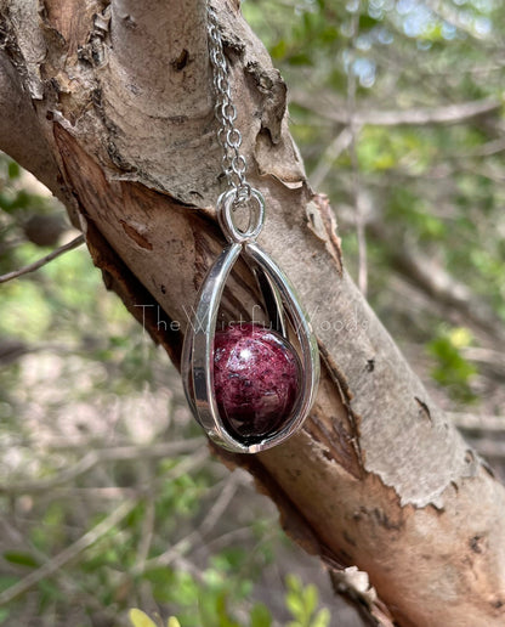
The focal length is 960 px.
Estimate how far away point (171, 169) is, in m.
0.11
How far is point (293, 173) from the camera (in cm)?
12.1
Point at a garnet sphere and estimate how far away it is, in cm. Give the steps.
Location: (255, 379)
Opposite edges: (248, 322), (260, 438)
Span in the image = sqrt((260 - 248)^2 + (438 - 322)^2) = 117 px
Actual span ≈ 1.5 cm
Distance = focal length * actual span / span in the image = 960 * 1.5 / 117 = 12.3 cm
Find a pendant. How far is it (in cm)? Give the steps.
Location: (250, 354)
Opposite edges: (236, 191), (253, 451)
Span in the image = sqrt((253 - 236)^2 + (451 - 191)^2) = 261 px
Actual span ≈ 3.3 cm
Distance = focal length * actual span / span in the image = 960 * 3.3 / 261 = 12.1 cm
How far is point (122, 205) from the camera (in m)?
0.11
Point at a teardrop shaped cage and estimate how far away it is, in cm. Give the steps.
Location: (277, 314)
Opposite edges: (245, 452), (253, 190)
Span in the image = sqrt((253 - 245)^2 + (452 - 190)^2) = 262 px
Actual span ≈ 3.2 cm
Distance = focal length * actual span / span in the image = 960 * 3.2 / 262 = 11.7 cm
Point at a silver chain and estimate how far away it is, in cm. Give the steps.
Location: (227, 114)
Opposite edges: (208, 7), (239, 202)
Span in the image = sqrt((239 - 208)^2 + (202 - 7)^2) = 197 px
Actual span ≈ 2.3 cm
Distance = focal length * actual span / span in the image = 960 * 2.3 / 197 = 11.2 cm
